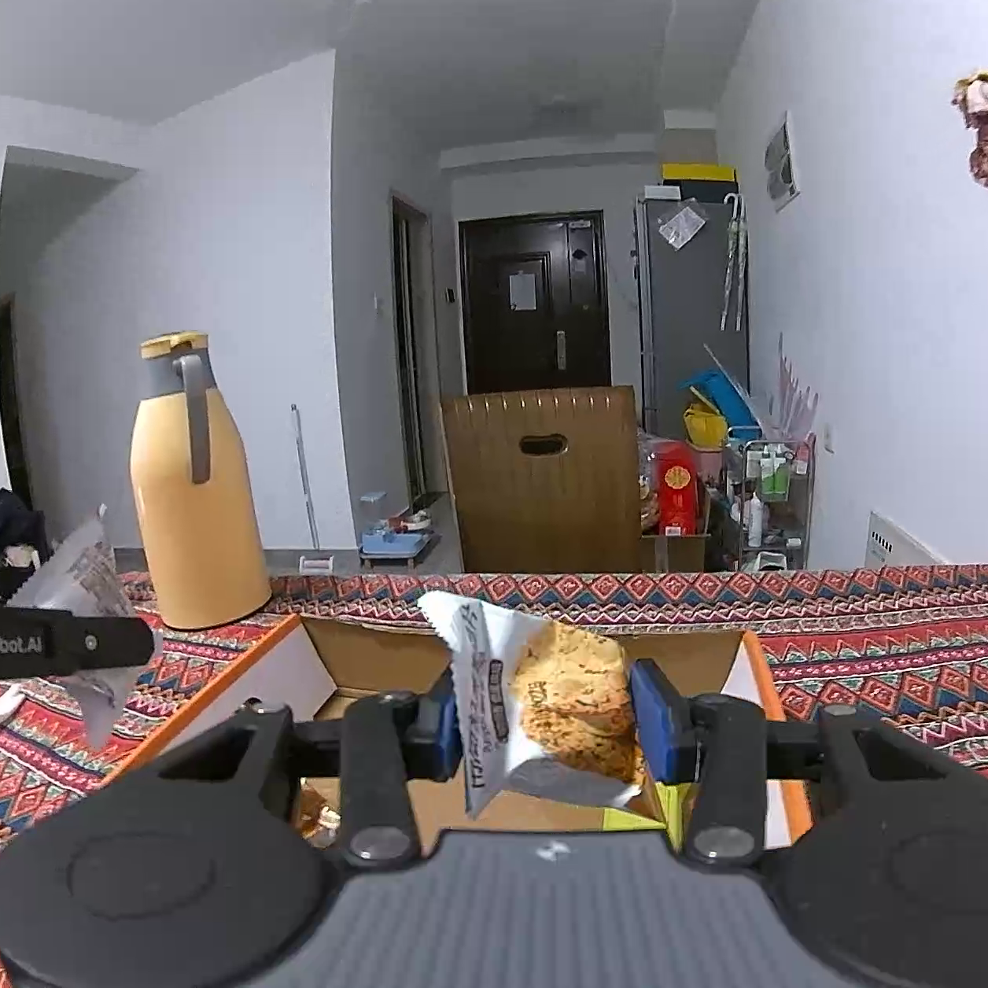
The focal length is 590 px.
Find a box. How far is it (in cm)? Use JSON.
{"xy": [757, 665], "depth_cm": 31.7}
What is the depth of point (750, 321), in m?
2.688
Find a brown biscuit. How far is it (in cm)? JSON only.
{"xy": [553, 705], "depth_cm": 12.2}
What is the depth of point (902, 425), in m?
1.189
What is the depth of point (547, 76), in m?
2.765
